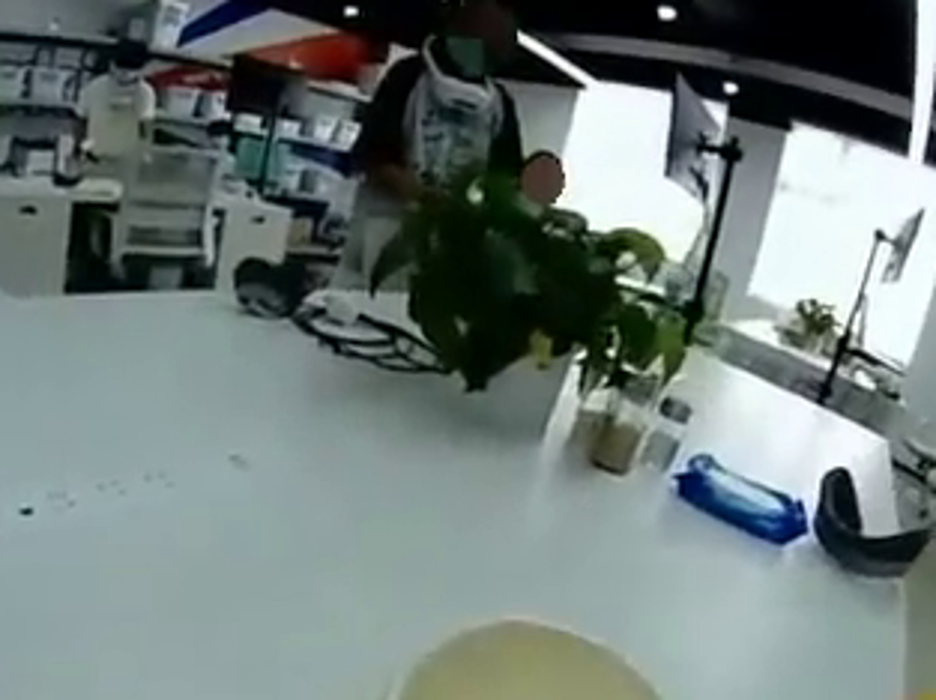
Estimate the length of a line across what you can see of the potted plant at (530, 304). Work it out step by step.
Actual span ≈ 22.3 cm
Opposite edges: (494, 384), (573, 213)
Apparent span = √((573 − 494)² + (384 − 213)²) = 188 px
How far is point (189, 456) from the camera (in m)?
0.544
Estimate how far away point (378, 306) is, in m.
1.238
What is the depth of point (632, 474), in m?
0.726
